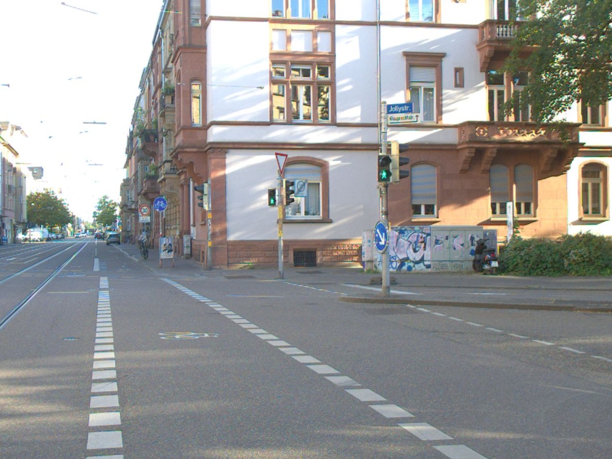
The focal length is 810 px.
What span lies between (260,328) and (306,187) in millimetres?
16102

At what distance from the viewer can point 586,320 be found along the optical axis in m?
13.9

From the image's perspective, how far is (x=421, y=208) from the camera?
113ft

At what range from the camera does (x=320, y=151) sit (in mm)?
33381

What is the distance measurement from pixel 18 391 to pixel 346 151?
26.8m

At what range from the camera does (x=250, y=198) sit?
32.6 m

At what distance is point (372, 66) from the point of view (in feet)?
111

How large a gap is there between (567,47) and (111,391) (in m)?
24.3

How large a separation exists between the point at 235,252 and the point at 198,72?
749 cm

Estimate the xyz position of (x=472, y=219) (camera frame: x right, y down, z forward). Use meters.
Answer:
(7.04, -0.41, 34.82)

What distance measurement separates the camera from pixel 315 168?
3353 centimetres

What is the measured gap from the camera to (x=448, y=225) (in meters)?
34.6

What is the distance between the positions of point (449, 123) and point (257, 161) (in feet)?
27.5

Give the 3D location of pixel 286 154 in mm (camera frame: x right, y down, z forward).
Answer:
(-805, -2933, 32994)

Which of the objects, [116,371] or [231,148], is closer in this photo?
[116,371]

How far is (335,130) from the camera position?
3352 cm

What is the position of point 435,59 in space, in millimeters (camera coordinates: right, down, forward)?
(5431, -6841, 34425)

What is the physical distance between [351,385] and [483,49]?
28.9 metres

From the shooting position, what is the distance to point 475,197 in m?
34.9

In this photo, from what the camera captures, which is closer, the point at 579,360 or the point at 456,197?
the point at 579,360

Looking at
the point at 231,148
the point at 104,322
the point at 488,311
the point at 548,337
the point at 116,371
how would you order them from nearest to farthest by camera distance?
the point at 116,371, the point at 548,337, the point at 104,322, the point at 488,311, the point at 231,148

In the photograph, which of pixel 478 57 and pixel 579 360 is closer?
pixel 579 360

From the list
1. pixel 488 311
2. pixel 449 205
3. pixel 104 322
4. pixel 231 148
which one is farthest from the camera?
pixel 449 205
